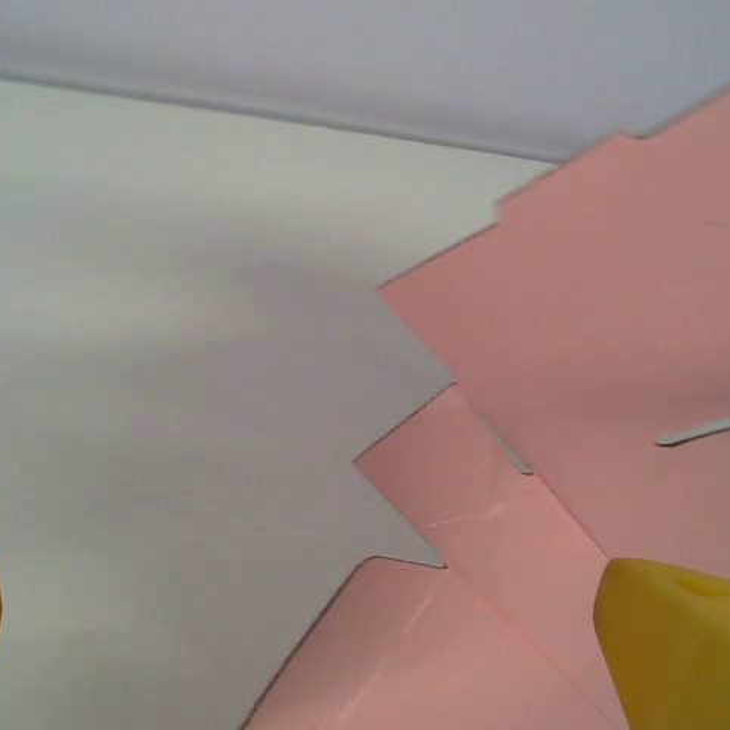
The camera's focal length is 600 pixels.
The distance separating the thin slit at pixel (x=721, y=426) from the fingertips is one hundred thirty-six millimetres.
